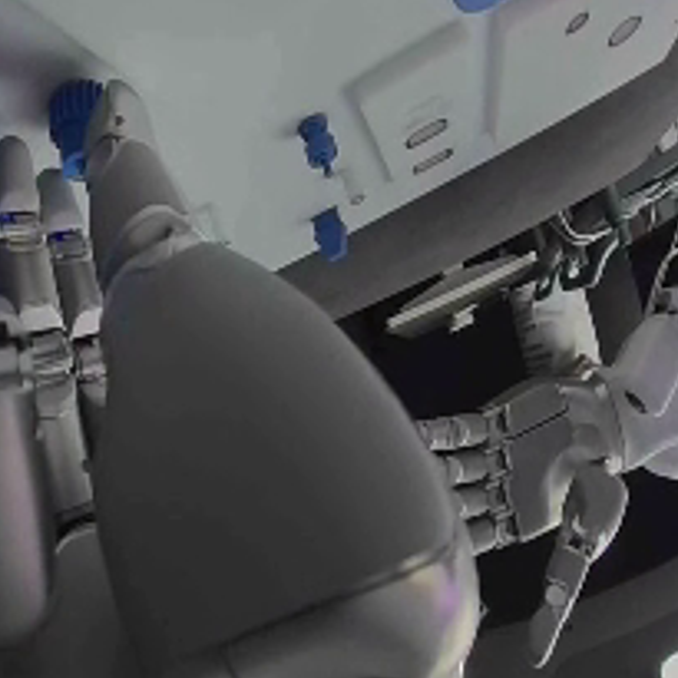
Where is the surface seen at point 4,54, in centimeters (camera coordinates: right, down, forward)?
(-7.5, -5.3, 7.4)

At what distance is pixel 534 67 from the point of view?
0.20m

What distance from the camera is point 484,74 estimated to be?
0.18 metres

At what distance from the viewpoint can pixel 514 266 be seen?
5.461 feet

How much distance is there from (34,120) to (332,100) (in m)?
0.10

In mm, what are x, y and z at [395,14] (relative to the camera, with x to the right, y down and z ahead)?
(22, -78, 126)

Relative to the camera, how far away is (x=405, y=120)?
19.2cm

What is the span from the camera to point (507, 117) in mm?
236

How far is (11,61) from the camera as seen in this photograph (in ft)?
0.25

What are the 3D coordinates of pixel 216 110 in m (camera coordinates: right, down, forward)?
(-0.038, -0.060, 0.134)

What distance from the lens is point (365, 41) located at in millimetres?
132

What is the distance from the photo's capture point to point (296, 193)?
0.718 ft

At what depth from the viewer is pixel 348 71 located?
0.14 meters
